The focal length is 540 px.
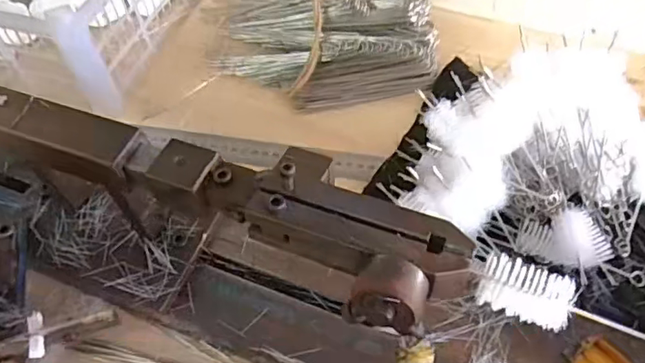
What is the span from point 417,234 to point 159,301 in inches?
7.80

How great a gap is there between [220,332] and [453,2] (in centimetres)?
41.7

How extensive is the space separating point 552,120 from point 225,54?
328 mm

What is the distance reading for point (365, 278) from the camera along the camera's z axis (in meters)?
0.250

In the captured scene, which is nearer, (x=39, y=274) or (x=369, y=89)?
(x=39, y=274)

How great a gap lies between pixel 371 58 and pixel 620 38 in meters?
0.262

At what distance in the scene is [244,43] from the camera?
1.848 feet

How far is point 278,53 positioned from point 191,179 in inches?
11.59

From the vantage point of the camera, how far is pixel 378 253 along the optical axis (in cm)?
25.3

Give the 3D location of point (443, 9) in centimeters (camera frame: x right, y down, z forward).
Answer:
(13.6, -19.4, 59.8)

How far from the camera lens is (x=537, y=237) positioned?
414mm

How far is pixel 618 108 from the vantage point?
429mm

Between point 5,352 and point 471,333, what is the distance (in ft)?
0.960

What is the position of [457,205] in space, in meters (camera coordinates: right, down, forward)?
(0.096, 0.017, 0.379)

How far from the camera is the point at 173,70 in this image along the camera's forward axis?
0.562m

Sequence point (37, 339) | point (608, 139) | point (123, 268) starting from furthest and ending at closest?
point (608, 139) → point (123, 268) → point (37, 339)

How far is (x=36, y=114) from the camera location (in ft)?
1.054

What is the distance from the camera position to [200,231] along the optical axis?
38.8cm

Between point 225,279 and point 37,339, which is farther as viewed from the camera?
point 225,279

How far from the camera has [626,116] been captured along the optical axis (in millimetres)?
435

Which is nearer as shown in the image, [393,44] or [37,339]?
[37,339]

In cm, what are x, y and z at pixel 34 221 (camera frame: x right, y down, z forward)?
(-21.3, 2.9, 40.2)

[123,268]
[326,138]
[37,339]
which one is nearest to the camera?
[37,339]
